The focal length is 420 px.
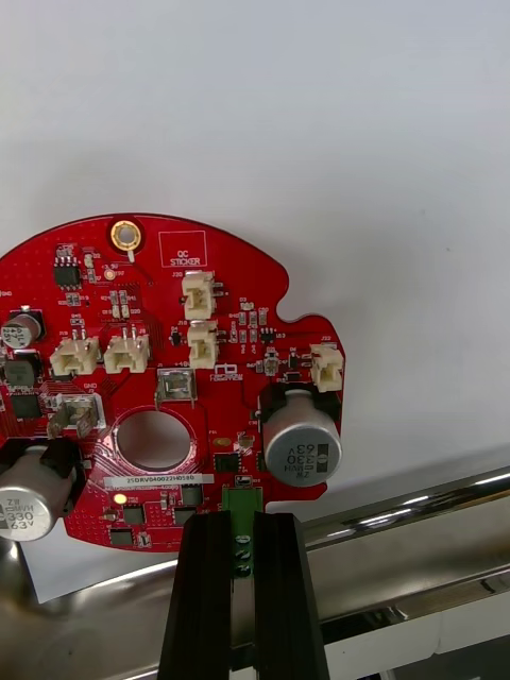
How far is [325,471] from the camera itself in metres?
0.096

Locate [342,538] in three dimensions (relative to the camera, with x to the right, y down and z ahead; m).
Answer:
(0.034, 0.072, 0.142)

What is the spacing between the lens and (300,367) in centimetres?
10.5

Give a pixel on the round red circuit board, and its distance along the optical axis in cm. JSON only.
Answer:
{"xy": [159, 372], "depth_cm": 10.0}

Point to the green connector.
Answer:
[242,497]

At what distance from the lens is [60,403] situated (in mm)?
101

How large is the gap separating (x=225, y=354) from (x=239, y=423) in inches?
0.78

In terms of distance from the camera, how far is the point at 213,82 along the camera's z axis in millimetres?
98

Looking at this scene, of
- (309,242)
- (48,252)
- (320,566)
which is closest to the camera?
(48,252)

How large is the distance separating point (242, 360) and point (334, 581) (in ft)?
0.276

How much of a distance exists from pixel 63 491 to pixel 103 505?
0.069 feet

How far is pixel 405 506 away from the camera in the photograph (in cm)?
14.9

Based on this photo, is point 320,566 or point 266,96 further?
point 320,566

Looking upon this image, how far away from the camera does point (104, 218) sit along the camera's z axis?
0.087 meters

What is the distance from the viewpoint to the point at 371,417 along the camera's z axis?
138 mm

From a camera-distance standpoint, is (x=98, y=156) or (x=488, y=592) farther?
(x=488, y=592)

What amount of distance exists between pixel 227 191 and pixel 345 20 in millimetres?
49

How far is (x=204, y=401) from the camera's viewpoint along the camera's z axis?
10.5 cm

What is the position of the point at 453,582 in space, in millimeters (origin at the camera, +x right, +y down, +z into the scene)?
(65, 79, 129)
